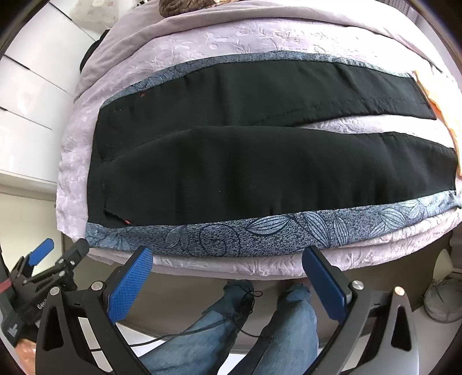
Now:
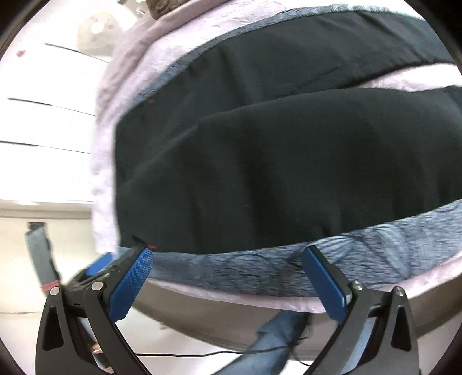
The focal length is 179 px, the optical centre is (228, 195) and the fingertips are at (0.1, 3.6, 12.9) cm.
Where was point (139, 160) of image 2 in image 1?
[123, 146]
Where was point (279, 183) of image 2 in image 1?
[246, 179]
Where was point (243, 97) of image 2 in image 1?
[227, 116]
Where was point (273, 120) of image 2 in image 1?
[249, 139]
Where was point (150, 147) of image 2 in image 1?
[137, 136]
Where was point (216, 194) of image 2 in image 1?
[200, 182]
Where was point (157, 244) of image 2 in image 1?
[137, 219]
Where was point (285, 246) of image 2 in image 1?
[245, 219]
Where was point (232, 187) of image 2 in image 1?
[213, 179]
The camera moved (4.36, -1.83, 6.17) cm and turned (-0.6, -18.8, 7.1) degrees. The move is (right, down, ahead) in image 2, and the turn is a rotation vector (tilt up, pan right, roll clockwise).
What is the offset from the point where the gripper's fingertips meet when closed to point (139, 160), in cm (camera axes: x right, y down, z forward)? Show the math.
Match in image 1: (123, 146)
Lens distortion: too large to triangulate
Depth ≈ 24.9 cm
Right of the camera ≈ -13.9 cm
Down from the camera ≈ -5.5 cm
Offset = (right, down, depth) - fingertips = (-13.9, -5.5, 24.9) - (0.1, 3.6, 12.9) = (-14.0, -9.1, 12.0) cm
Is that point where the fingertips would close? no
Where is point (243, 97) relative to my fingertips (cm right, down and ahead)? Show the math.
Match in image 1: (227, 116)
Lens distortion: too large to triangulate
Depth ≈ 15.5 cm
Right of the camera ≈ 1.4 cm
Down from the camera ≈ -9.6 cm
Offset = (right, down, depth) - fingertips = (1.4, -9.6, 15.5) - (0.1, 3.6, 12.9) = (1.3, -13.2, 2.6) cm
Is that point where the fingertips would close? no
